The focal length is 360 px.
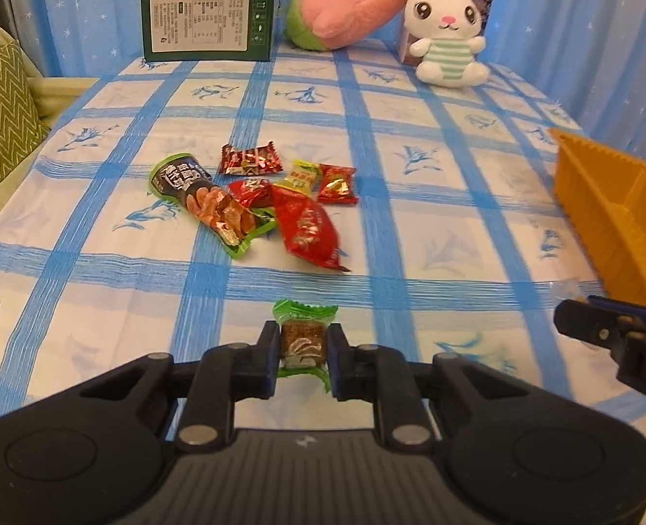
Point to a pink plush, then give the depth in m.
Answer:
(344, 8), 0.477 m

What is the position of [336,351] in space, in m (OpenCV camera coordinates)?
(0.004, 0.028, 0.112)

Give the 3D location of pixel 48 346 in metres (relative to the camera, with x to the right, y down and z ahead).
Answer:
(-0.171, 0.056, 0.178)

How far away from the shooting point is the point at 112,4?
74.9 cm

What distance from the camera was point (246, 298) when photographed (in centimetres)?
22.7

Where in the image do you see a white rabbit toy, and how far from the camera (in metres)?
(447, 37), 0.449 metres

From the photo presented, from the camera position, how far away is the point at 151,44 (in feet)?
1.453

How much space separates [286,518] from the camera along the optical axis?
43 millimetres

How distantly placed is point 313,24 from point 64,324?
1.741 feet

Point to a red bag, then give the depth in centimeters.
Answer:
(308,229), 22.5 centimeters

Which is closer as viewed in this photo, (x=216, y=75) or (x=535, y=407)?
(x=535, y=407)

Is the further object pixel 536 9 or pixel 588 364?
pixel 536 9

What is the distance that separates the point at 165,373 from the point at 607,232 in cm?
34.7

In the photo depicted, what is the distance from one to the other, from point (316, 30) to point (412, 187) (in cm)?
32.9

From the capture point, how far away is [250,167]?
303 millimetres

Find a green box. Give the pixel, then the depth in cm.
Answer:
[208,25], 43.4 cm

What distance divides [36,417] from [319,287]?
19.7 cm

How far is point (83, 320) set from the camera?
0.642 ft

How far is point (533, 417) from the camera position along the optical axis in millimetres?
62

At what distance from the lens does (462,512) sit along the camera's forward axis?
43mm

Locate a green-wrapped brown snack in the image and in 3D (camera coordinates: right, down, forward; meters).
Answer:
[303,341], at (-0.008, 0.031, 0.141)

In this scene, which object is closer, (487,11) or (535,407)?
(535,407)

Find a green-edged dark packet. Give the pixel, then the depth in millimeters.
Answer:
(205, 200), 246 millimeters
